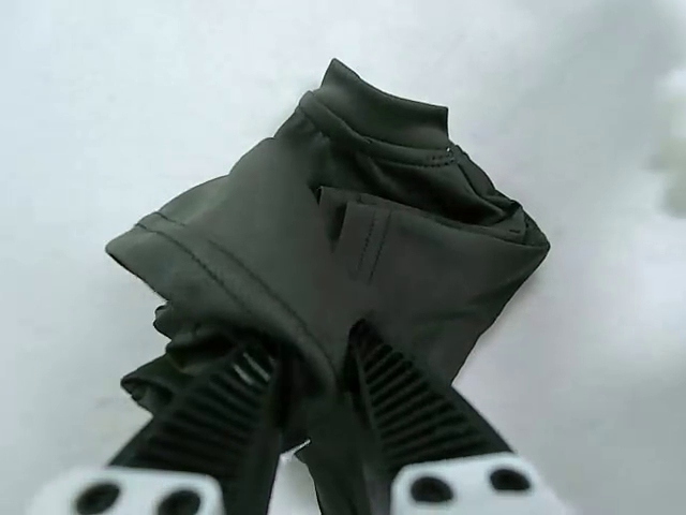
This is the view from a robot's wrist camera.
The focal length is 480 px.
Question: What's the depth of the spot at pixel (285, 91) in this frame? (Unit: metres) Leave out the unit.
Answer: 0.247

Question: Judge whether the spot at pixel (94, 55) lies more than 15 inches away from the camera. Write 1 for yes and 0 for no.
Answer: 0

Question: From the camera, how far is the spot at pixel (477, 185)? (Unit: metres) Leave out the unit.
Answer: 0.222

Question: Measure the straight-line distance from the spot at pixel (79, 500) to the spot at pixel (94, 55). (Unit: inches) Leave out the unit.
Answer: 10.1

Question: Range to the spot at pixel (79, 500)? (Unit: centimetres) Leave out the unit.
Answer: 7.0

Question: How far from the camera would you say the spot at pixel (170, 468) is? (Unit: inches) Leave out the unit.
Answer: 3.1

